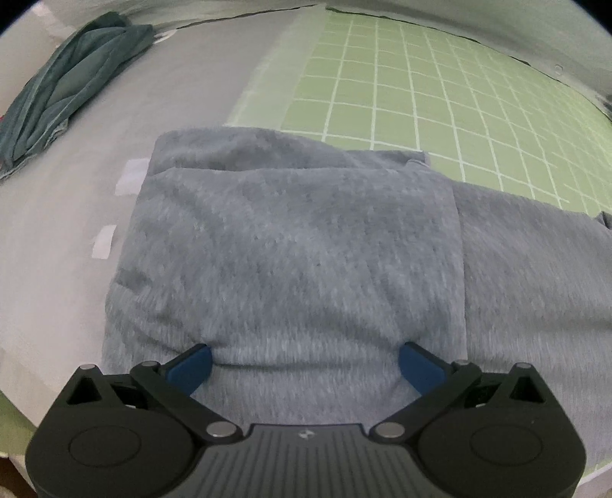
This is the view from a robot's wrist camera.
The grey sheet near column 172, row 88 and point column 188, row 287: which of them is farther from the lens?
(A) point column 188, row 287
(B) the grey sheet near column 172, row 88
(B)
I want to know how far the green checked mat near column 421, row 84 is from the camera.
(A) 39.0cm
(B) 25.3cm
(B)
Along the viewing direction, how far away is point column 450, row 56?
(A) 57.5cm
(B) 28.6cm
(B)
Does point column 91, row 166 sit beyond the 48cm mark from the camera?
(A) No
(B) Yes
(A)
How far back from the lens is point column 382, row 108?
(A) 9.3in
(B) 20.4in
(A)
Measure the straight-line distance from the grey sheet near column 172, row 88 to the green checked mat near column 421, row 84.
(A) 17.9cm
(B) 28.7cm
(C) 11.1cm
(B)
